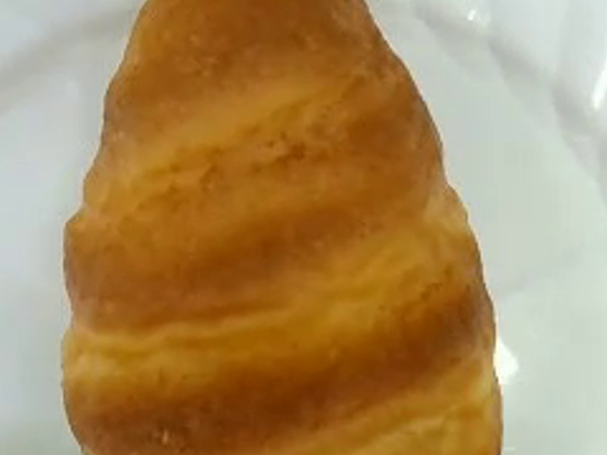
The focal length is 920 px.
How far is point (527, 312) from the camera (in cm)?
14.5
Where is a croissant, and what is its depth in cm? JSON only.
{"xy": [284, 398], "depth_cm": 9.9}
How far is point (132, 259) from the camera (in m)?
0.103
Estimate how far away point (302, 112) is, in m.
0.099
